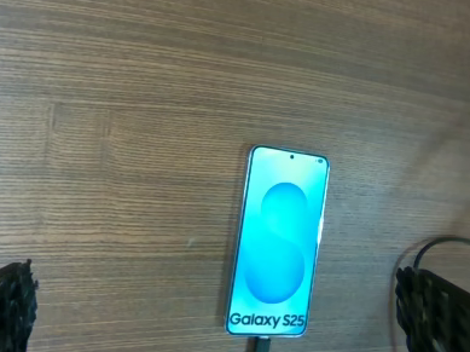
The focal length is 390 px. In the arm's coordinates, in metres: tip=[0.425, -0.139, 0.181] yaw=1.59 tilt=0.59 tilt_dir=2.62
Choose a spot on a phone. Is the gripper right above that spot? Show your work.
Phone: at (286, 180)
Going straight down, the gripper lands at: (134, 203)
Error right in the picture ≈ 0.116 m
Error up in the picture ≈ 0.017 m
Picture right, in the arm's axes = (cos(yaw), sin(yaw)) = (cos(1.59), sin(1.59)) = (-0.019, 1.000)
Picture up, in the arm's axes = (-sin(yaw), cos(yaw)) = (-1.000, -0.019)
Move = error right · picture right + error up · picture up = 0.116 · (-0.019, 1.000) + 0.017 · (-1.000, -0.019) = (-0.019, 0.116) m
Target = tip + move = (0.425, -0.139) + (-0.019, 0.116) = (0.406, -0.023) m
Length of the move = √((-0.019)² + 0.116²) = 0.118 m
Lined up (within 0.02 m)? 0.118 ≥ 0.02, so no
